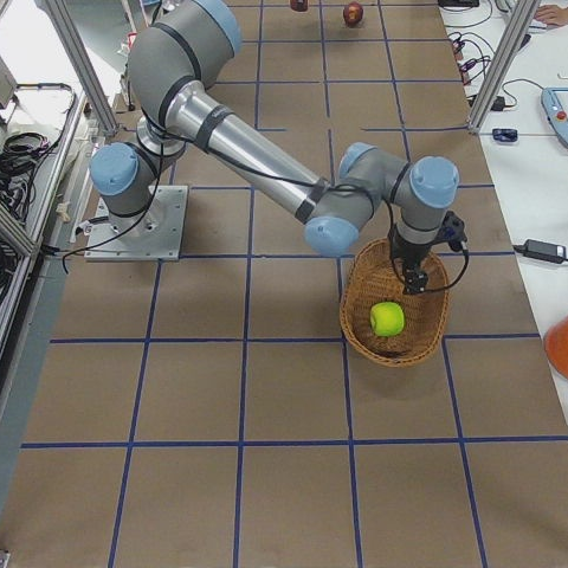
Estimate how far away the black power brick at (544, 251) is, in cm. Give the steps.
Edge pixels: (523, 247), (566, 255)
Real size ≈ 12.3 cm
Size in pixels = sqrt((566 - 523)^2 + (255 - 247)^2) = 44 px
Focal length ≈ 430 px
Depth = focal length * real size / size in pixels = 430 * 12.3 / 44 = 120.2 cm
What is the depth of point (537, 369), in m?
1.02
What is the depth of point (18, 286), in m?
1.91
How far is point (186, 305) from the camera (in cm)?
111.5
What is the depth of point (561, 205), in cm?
135.9
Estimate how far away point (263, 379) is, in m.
1.02
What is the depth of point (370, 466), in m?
0.92
